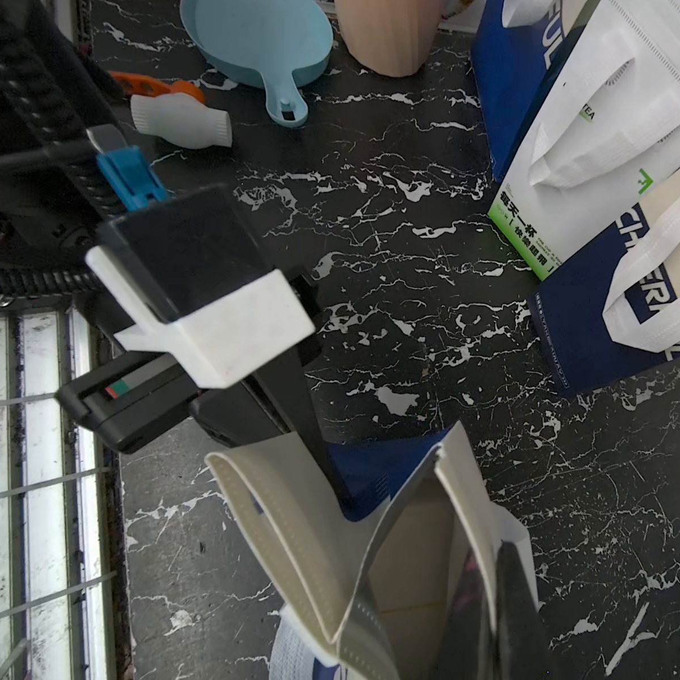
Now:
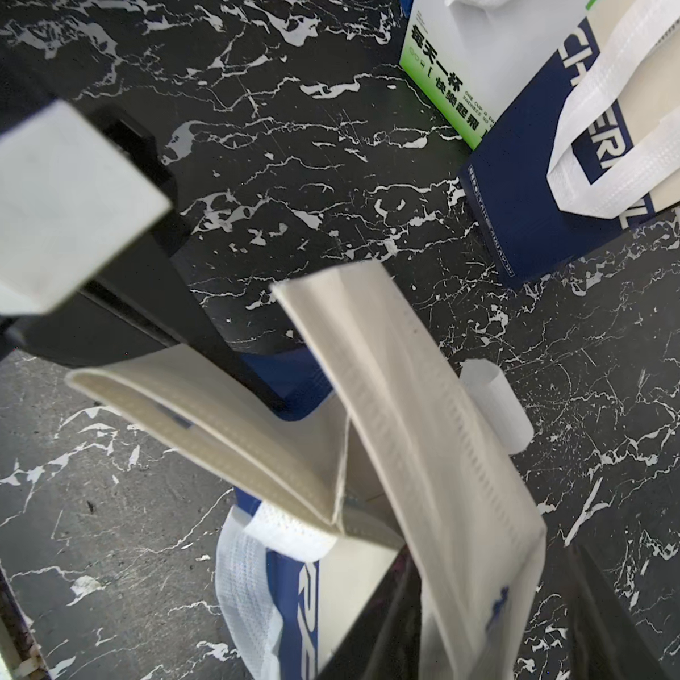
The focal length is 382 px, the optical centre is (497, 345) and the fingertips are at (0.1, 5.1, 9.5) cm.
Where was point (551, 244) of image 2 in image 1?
[604, 367]
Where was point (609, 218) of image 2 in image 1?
[656, 352]
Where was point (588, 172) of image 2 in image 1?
[638, 314]
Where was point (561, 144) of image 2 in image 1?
[615, 291]
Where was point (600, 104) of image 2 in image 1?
[648, 266]
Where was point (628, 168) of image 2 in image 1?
[672, 315]
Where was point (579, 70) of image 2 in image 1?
[632, 237]
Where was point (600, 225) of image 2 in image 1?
[648, 356]
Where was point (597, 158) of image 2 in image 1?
[646, 302]
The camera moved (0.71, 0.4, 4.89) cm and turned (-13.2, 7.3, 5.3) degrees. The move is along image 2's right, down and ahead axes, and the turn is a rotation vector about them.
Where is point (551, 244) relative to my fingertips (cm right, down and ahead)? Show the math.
Match in image 1: (604, 367)
Lens distortion: small, but non-square pixels can throw off triangulation
Depth by eye ~ 30.9 cm
Right of the camera ~ 4.4 cm
Down from the camera ~ -7.6 cm
From the fingertips = (right, down, depth) - fingertips = (4.4, -7.6, 30.9) - (0.1, 5.1, 9.5) = (4.3, -12.7, 21.4) cm
Would the fingertips close on that exact spot? no
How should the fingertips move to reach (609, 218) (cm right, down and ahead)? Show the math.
Match in image 1: (656, 352)
Lens distortion: small, but non-square pixels can throw off triangulation
Depth by eye ~ 26.2 cm
Right of the camera ~ 7.7 cm
Down from the camera ~ -8.1 cm
From the fingertips = (right, down, depth) - fingertips = (7.7, -8.1, 26.2) - (0.1, 5.1, 9.5) = (7.6, -13.2, 16.7) cm
Would the fingertips close on that exact spot? no
